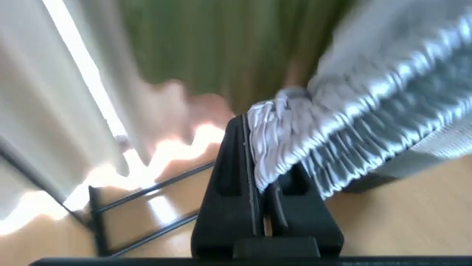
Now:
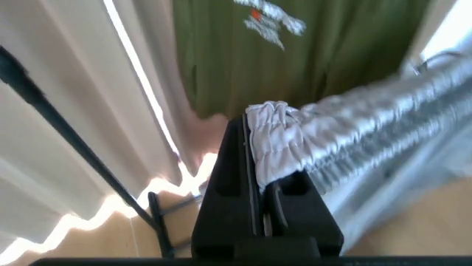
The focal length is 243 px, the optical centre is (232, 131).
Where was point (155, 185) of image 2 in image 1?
[94, 177]
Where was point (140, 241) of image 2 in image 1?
[70, 246]
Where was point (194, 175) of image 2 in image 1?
[146, 164]
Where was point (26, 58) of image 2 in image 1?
out of view
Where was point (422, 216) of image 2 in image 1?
[400, 208]
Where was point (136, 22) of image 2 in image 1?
out of view
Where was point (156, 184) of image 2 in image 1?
[97, 176]
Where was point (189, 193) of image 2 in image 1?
[138, 186]
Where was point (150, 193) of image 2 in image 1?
[88, 187]
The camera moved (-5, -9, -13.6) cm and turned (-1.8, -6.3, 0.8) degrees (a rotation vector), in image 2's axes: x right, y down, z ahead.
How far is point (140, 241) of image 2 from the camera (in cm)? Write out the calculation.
Same point in image 1: (70, 246)
Lens distortion: small
With the camera's turn undone = (70, 246) rotated by (1.8, 6.3, -0.8) degrees = (109, 232)
Parallax in x = 109 - 140 = -31 px
Pixels from centre = 109 - 232 = -123 px
Depth = (focal length * move right - pixels from centre * move ahead) / parallax = (243 * (-5) - (-123) * (-13.6)) / (-31) = (-1215 - 1672.8) / (-31) = -2887.8 / (-31) = 93.2 cm
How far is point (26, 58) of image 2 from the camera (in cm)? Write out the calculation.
Same point in image 1: out of view, so can't triangulate
Depth by eye: about 48.1 cm
